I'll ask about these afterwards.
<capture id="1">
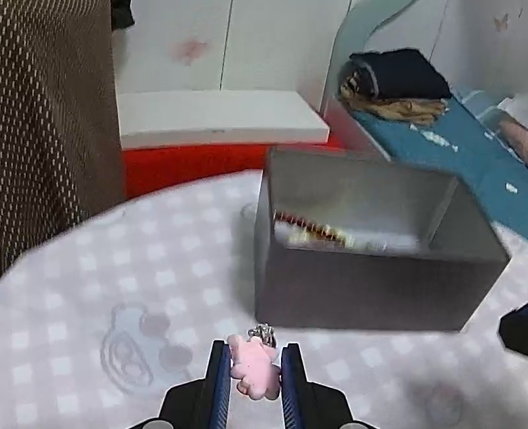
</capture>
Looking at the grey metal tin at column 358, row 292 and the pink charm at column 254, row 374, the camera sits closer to the pink charm.
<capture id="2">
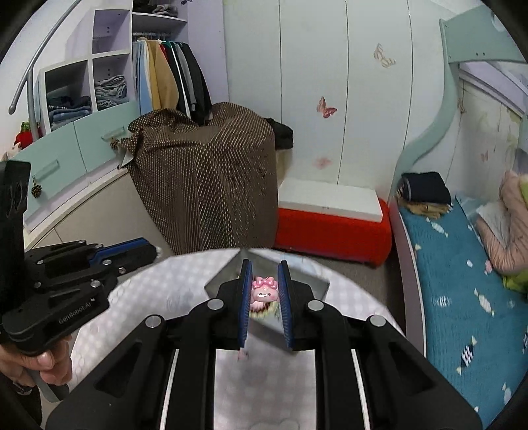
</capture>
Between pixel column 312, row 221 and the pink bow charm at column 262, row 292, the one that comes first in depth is the pink bow charm at column 262, row 292.
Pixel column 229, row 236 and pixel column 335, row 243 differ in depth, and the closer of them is pixel column 229, row 236.
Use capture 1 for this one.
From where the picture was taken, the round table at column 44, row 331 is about 200mm away.
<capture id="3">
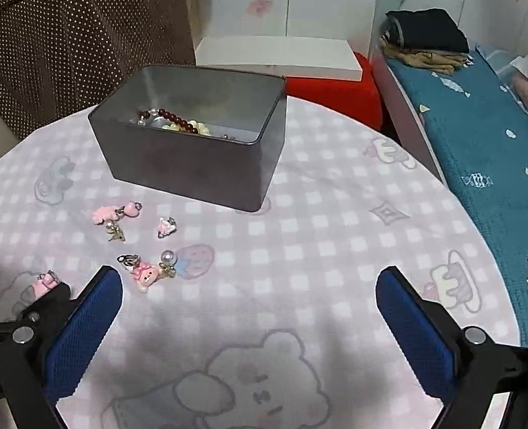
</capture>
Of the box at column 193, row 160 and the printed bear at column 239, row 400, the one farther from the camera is the box.
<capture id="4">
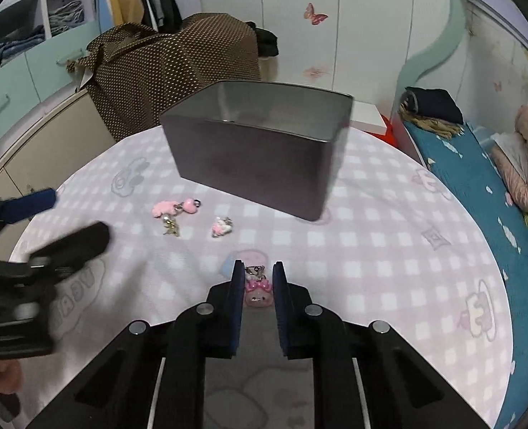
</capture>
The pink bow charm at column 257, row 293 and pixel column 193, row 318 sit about 62mm from each other.
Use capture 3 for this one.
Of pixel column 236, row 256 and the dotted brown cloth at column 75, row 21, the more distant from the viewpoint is the dotted brown cloth at column 75, row 21.
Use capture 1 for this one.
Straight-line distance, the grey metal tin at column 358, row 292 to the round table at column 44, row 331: 179mm.
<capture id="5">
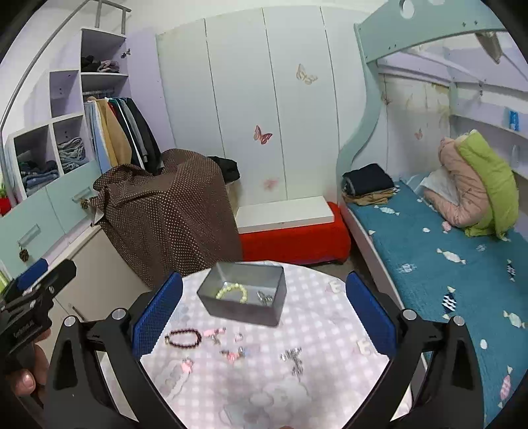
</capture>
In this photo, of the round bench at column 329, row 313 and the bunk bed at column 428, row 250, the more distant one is the bunk bed.
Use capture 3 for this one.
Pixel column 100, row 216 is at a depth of 232mm.
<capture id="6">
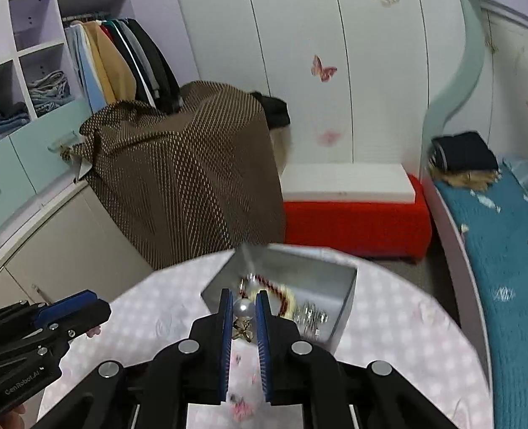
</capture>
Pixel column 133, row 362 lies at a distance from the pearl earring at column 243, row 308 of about 247mm.
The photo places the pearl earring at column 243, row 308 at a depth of 124mm.
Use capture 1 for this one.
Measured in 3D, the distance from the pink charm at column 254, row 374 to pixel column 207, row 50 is 1250mm.
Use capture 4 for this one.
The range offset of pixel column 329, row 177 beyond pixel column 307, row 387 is 45mm.
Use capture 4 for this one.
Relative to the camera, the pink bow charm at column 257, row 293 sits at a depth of 124mm.
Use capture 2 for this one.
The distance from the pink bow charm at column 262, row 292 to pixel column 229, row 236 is 602mm.
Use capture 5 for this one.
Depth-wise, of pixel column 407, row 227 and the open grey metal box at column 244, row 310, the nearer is the open grey metal box at column 244, row 310.
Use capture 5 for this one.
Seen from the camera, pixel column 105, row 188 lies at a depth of 745mm.
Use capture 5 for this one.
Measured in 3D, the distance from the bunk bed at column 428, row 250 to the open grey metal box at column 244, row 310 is 886mm.
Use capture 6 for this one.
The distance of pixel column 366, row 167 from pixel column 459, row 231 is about 598mm.
